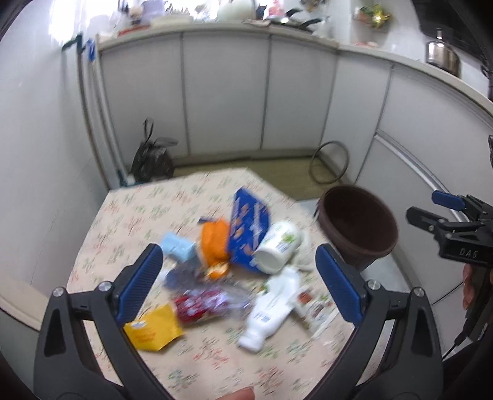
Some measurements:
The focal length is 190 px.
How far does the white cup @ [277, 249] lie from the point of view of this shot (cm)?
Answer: 28.3 centimeters.
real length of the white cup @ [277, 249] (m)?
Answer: 0.100 meters.
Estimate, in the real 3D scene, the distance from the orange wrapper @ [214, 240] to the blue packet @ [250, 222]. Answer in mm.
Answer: 77 millimeters.
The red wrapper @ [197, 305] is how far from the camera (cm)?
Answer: 24.1 centimeters.
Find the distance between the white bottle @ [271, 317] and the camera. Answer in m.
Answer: 0.239 meters.
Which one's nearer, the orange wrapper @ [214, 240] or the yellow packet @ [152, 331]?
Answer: The yellow packet.
